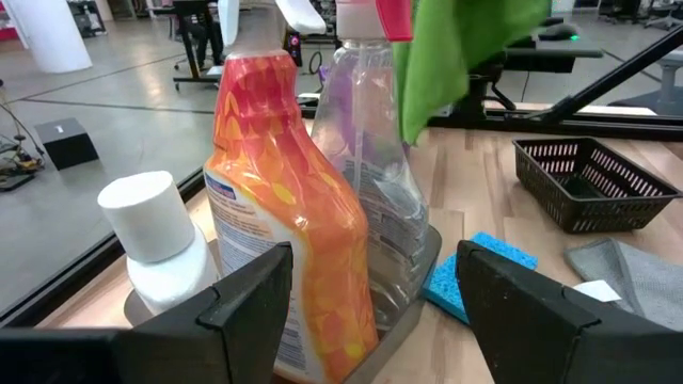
Question: When the white bottle near (x=160, y=245) is moved to the orange-and-white bottle near (x=284, y=213), does it go right or left in the photo?
Answer: right

Question: Which direction, right or left, gets the white bottle near (x=160, y=245) over to the pink-trigger spray near (x=372, y=160)?
Answer: right

Question: Look at the pink-trigger spray near (x=372, y=160). Is the white bottle near (x=160, y=245) farther from the camera than that, or closer?
Answer: closer

